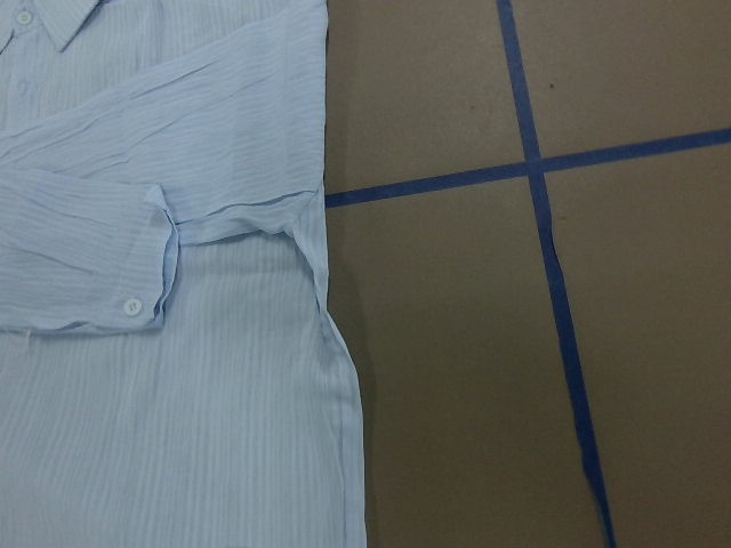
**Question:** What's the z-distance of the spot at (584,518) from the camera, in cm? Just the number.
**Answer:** 29.2

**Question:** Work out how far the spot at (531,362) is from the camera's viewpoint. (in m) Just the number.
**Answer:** 0.317

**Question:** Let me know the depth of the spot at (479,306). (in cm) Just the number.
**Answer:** 33.1

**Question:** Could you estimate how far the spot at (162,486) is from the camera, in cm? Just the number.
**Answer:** 33.3

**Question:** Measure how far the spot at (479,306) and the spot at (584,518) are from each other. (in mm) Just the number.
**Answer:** 131

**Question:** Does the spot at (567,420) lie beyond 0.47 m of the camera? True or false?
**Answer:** false

